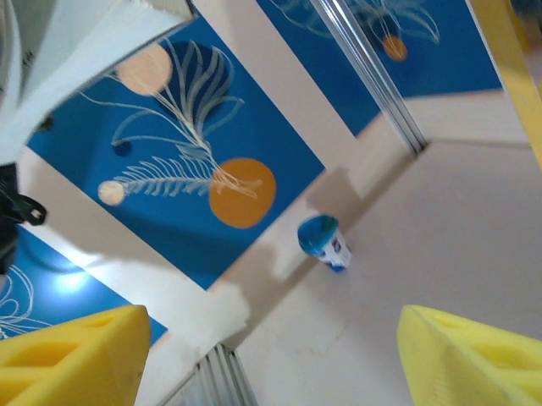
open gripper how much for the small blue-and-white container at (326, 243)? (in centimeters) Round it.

9

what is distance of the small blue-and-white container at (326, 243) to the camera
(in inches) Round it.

26

